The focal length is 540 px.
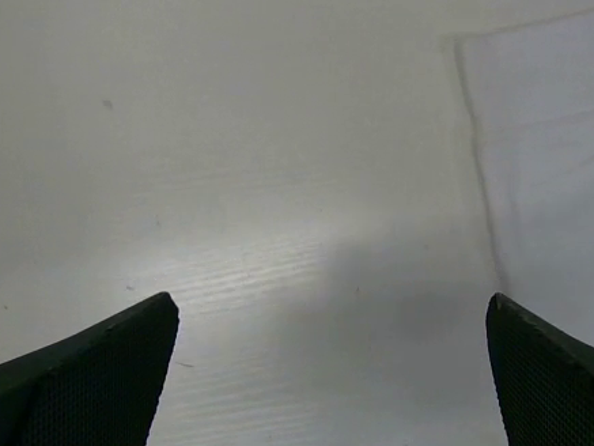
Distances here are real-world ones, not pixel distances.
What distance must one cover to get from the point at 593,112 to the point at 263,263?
0.232m

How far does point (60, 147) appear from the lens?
0.352 metres

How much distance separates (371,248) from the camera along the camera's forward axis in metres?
0.330

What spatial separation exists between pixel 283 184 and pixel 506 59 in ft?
0.540

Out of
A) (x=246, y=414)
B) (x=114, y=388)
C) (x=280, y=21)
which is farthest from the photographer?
(x=280, y=21)

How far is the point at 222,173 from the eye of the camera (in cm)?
34.2

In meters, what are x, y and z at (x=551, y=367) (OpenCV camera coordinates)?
(0.047, 0.027, 0.094)

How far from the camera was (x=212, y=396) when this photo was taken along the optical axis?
0.329 metres

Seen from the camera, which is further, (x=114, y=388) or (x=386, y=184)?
(x=386, y=184)

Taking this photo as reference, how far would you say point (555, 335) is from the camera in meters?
0.101

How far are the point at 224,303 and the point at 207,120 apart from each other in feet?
0.380

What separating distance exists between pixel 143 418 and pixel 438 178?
0.251 metres

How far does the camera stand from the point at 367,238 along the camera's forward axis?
1.086 feet

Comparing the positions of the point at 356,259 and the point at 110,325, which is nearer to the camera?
the point at 110,325

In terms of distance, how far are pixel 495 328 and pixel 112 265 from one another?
0.267 m

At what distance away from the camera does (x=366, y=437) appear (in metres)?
0.319

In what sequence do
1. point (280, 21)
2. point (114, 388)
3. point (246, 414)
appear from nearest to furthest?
point (114, 388)
point (246, 414)
point (280, 21)

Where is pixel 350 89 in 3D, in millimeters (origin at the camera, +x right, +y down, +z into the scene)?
(34, -85, 342)

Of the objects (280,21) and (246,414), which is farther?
(280,21)

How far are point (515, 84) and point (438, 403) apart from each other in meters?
0.207

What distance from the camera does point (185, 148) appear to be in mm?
346

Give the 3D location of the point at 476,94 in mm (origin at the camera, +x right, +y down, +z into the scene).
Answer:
(115, -82, 335)

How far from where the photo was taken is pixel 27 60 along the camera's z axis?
1.179 ft
